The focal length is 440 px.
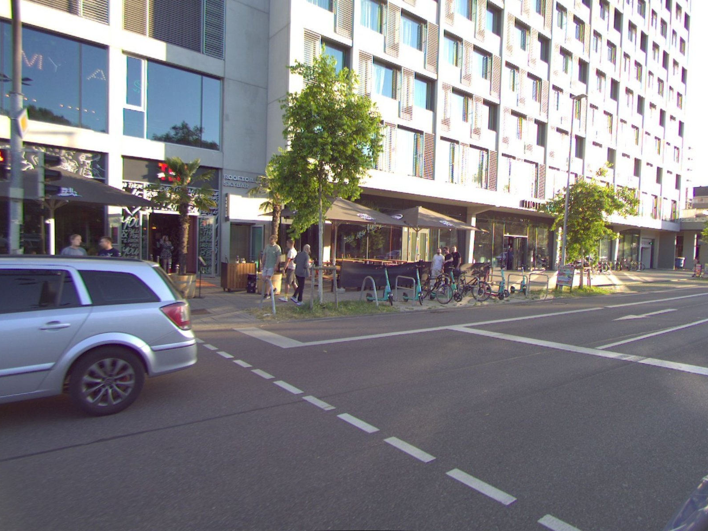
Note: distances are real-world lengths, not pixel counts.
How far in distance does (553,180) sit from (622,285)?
1101 centimetres

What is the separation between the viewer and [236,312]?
1100 centimetres

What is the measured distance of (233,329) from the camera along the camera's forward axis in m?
9.06

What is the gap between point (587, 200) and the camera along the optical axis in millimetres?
18874

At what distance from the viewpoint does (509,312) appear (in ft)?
41.1

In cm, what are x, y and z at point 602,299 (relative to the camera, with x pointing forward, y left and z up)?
(1673, -961, -125)

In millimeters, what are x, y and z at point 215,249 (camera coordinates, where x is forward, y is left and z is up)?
(18051, 5630, 625)

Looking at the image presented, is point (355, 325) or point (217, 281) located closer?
point (355, 325)

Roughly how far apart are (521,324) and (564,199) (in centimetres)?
1272

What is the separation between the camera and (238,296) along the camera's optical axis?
529 inches

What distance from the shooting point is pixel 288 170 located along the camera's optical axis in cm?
1216

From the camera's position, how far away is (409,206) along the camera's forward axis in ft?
84.3

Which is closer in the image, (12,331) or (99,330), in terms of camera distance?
(12,331)

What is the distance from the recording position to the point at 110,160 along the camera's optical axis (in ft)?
53.1

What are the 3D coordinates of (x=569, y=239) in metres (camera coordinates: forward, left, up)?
(21.57, -10.72, 1.24)

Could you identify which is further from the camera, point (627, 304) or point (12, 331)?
point (627, 304)

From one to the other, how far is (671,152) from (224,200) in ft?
160

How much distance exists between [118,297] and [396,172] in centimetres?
1863

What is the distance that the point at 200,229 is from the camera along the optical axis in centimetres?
2128

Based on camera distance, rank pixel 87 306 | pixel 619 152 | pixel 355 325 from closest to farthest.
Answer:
pixel 87 306 < pixel 355 325 < pixel 619 152

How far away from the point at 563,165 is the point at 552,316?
24070mm

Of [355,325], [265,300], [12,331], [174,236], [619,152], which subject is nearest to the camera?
[12,331]

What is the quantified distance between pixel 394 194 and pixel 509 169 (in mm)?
9553
